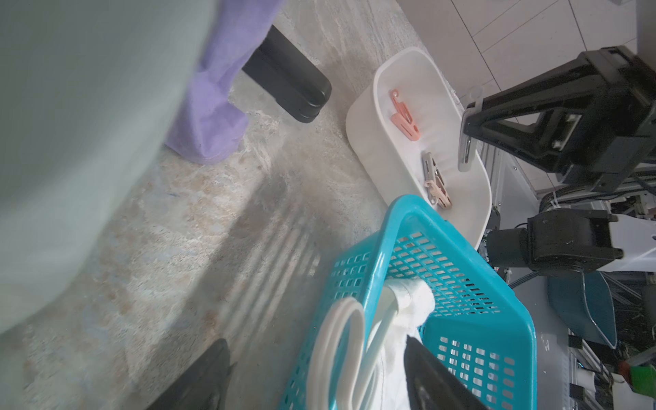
To land the fingertips on the white plastic tub at <388, 154>, translate the gripper 7.8 centimetres to the right, 2.9 centimetres up and 19.5 centimetres forward.
